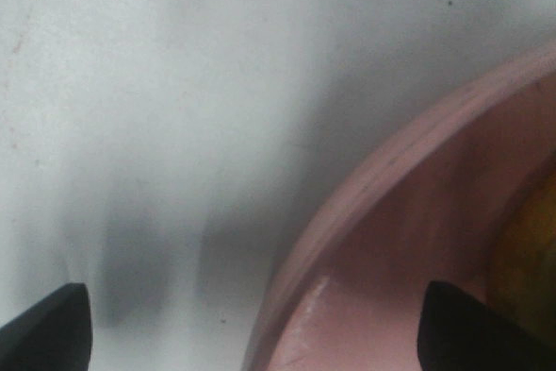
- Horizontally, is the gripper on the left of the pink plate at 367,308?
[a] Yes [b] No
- a
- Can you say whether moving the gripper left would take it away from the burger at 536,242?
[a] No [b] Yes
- b
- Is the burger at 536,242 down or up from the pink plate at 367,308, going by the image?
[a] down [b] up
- b
